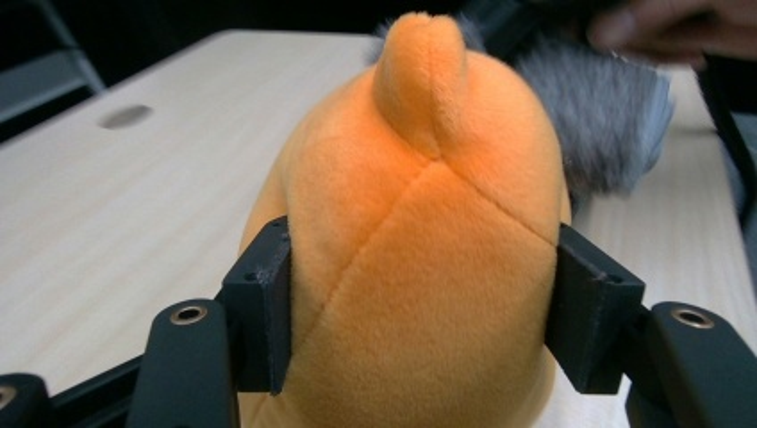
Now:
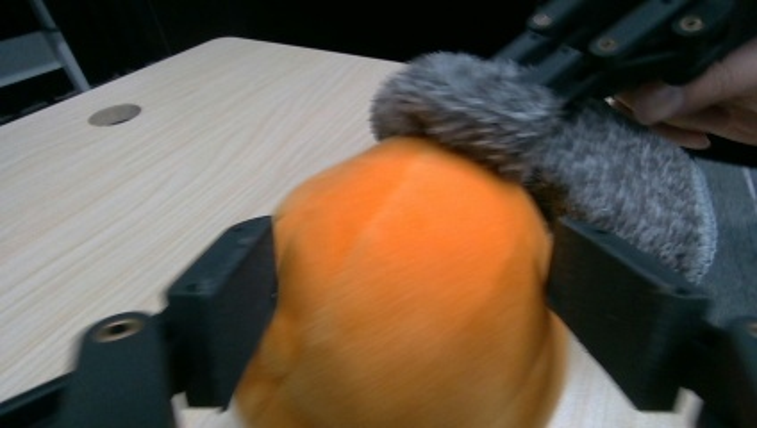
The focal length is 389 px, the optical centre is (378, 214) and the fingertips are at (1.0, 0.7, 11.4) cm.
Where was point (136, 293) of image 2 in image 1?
[151, 285]
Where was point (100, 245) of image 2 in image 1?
[116, 242]
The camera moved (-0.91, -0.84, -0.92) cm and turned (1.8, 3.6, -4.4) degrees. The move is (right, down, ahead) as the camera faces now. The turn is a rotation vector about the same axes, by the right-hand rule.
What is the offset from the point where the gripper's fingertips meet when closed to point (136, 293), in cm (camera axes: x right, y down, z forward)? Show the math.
In image 1: (151, 285)
Lens distortion: small
With the camera's turn undone = (151, 285) rotated by (-1.8, -3.6, 4.4) degrees = (110, 281)
Parallax in x = 110 - 136 = -26 px
Pixels from centre = 110 - 378 = -268 px
Depth = (focal length * move right - pixels from centre * move ahead) / parallax = (389 * (-0.91) - (-268) * (-0.92)) / (-26) = (-353.99 - 246.56) / (-26) = -600.55 / (-26) = 23.1 cm
Right of the camera = (x - centre x) * depth / focal length = (136 - 378) * 23.1 / 389 = -14.4 cm
Down from the camera = (y - centre y) * depth / focal length = (293 - 214) * 23.1 / 389 = 4.7 cm
Offset = (right, down, depth) - fingertips = (-14.4, 4.7, 23.1) - (1.0, 0.7, 11.4) = (-15.4, 4.0, 11.7) cm
Would the fingertips close on that exact spot? no
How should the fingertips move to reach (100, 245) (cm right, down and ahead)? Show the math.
In image 1: (116, 242)
Lens distortion: small
With the camera's turn undone = (116, 242) rotated by (-1.8, -3.6, 4.4) degrees = (76, 234)
Parallax in x = 76 - 100 = -24 px
Pixels from centre = 76 - 378 = -302 px
Depth = (focal length * move right - pixels from centre * move ahead) / parallax = (389 * (-0.91) - (-302) * (-0.92)) / (-24) = (-353.99 - 277.84) / (-24) = -631.83 / (-24) = 26.3 cm
Right of the camera ≈ -19.0 cm
Down from the camera ≈ 2.1 cm
Offset = (right, down, depth) - fingertips = (-19.0, 2.1, 26.3) - (1.0, 0.7, 11.4) = (-20.0, 1.4, 14.9) cm
Would the fingertips close on that exact spot? no
